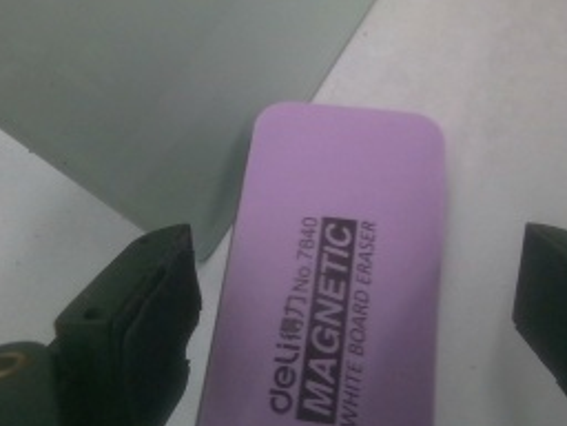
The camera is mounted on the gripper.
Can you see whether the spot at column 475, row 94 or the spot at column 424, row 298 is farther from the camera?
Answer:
the spot at column 475, row 94
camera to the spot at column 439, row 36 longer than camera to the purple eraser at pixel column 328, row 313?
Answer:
yes
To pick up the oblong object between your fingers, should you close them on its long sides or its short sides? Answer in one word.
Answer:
Long
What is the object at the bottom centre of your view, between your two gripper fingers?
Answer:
It is a purple Deli magnetic whiteboard eraser.
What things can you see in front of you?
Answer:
I can see a purple whiteboard eraser and a flat grey-green sheet on a white surface, with my dark gripper fingers at the edges.
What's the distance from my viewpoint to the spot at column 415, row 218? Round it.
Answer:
approximately 5 inches
